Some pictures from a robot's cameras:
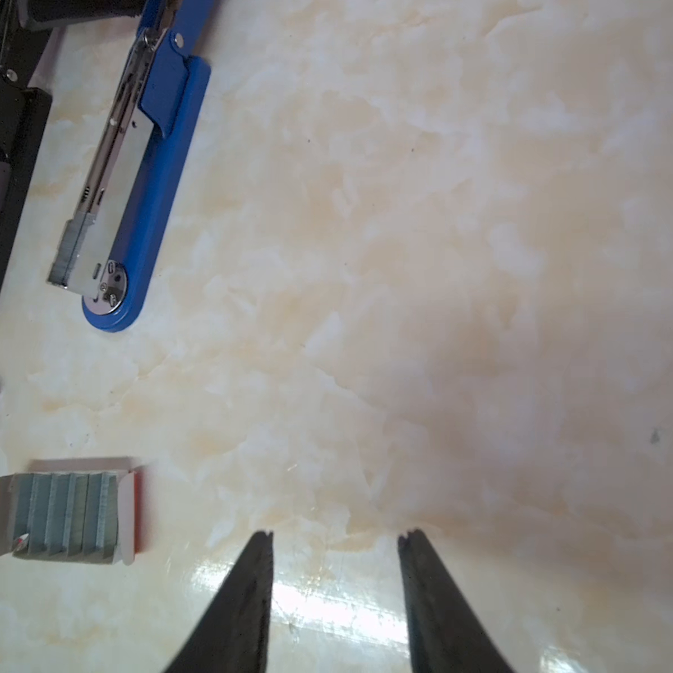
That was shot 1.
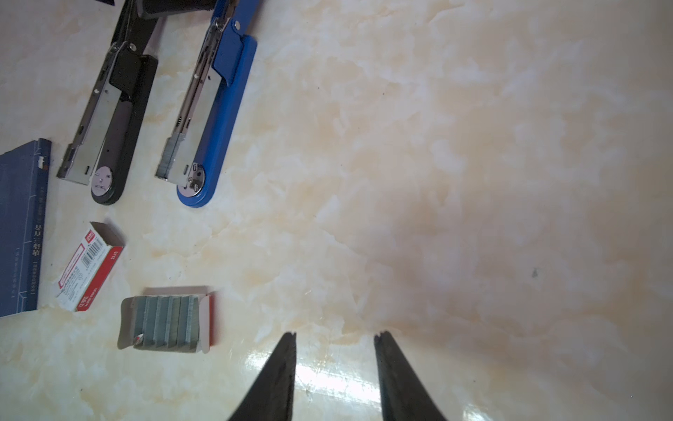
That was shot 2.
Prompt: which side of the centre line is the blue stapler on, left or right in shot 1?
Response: left

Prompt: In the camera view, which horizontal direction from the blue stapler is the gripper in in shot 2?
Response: right

